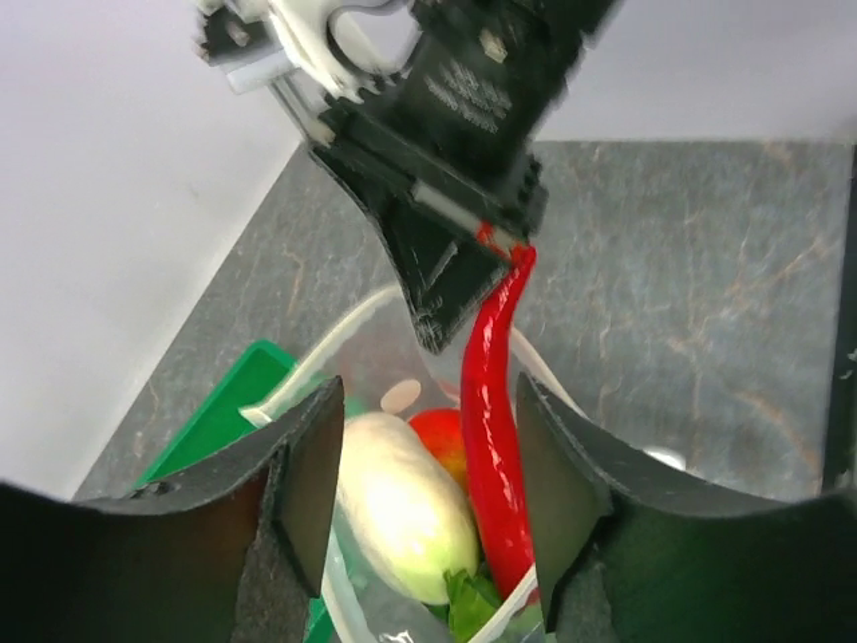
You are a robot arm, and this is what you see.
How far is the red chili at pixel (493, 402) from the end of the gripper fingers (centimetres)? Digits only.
9.3
